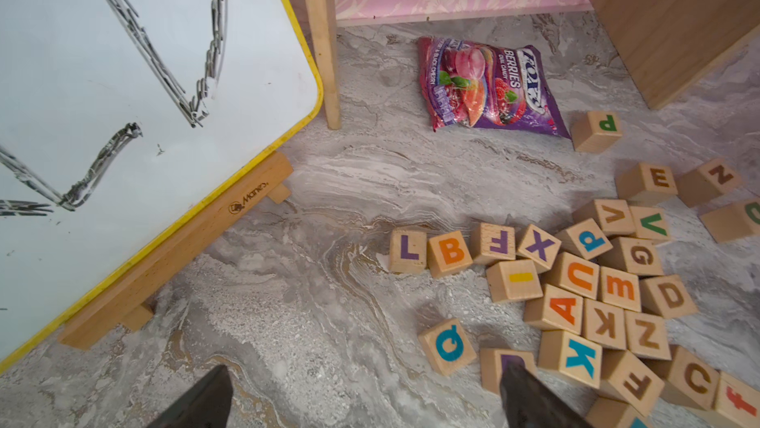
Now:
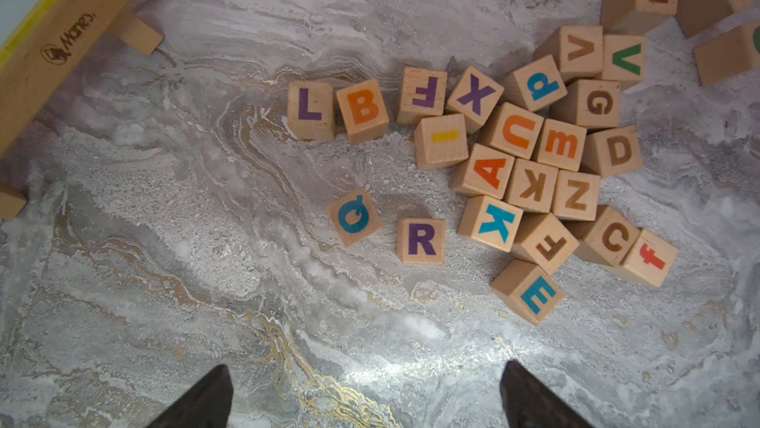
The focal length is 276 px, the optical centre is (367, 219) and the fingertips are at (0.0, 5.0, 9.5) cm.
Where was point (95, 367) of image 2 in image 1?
out of view
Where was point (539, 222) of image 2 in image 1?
[620, 358]
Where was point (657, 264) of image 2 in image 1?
[749, 410]
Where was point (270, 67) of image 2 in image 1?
[368, 216]
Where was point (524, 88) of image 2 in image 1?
[577, 241]
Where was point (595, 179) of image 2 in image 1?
[658, 320]
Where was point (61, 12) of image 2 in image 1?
[251, 182]
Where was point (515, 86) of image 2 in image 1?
[568, 239]
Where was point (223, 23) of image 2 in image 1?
[335, 185]
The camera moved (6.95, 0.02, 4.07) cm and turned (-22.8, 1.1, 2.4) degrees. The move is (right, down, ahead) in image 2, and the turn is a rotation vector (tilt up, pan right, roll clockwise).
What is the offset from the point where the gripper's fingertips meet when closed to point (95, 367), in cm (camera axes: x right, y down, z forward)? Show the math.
In image 1: out of view, so can't triangulate
Depth ~ 21.4 cm
Right of the camera ~ -21.2 cm
Down from the camera ~ 10.8 cm
From the fingertips = (right, down, depth) - fingertips = (-21.2, 10.8, 21.4) - (0.0, 5.0, 9.5) = (-21.2, 5.8, 11.9) cm
Between the fingers? no
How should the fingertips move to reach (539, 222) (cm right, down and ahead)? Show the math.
In image 1: (620, 358)
Lens distortion: small, but non-square pixels can throw off triangulation
Depth ~ 18.9 cm
Right of the camera = (x - centre x) * depth / focal length = (539 - 367) * 18.9 / 276 = 11.8 cm
Down from the camera = (y - centre y) * depth / focal length = (222 - 219) * 18.9 / 276 = 0.2 cm
From the fingertips = (right, down, depth) - fingertips = (11.8, 0.2, 18.9) - (0.0, 5.0, 9.5) = (11.8, -4.8, 9.4) cm
Between the fingers? no
